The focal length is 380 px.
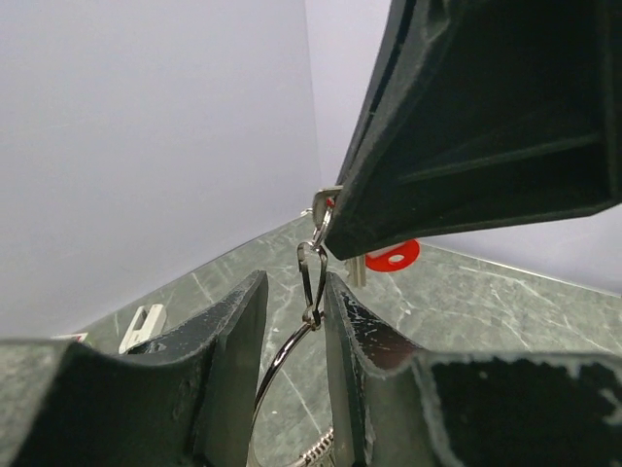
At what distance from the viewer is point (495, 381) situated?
35 millimetres

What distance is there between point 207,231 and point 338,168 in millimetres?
335

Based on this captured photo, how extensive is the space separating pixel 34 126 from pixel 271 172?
1.423ft

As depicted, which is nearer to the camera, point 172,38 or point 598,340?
point 598,340

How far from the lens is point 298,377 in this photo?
1.535ft

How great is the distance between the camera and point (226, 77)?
69.5cm

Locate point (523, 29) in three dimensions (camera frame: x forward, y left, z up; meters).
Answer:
(0.076, -0.043, 0.042)

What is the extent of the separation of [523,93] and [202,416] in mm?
98

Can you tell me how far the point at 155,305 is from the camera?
58.9cm

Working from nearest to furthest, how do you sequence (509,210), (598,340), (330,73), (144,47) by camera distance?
(509,210), (598,340), (144,47), (330,73)

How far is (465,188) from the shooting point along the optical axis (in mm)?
108

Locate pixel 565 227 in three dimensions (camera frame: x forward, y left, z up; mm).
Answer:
(602, -407, 14)

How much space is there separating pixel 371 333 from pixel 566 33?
0.074 meters

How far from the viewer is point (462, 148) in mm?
96

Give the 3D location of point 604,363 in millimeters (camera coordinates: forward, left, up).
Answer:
(35, -27, -12)

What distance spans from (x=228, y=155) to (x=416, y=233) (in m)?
0.674

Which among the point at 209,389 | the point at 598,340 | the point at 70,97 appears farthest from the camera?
the point at 70,97

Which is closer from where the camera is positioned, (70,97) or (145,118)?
(70,97)

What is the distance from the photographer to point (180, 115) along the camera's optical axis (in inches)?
25.76

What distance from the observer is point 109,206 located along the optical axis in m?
0.612

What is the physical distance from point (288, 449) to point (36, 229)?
0.468 meters

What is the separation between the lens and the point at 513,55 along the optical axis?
0.079 m

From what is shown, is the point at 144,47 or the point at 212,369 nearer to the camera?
the point at 212,369
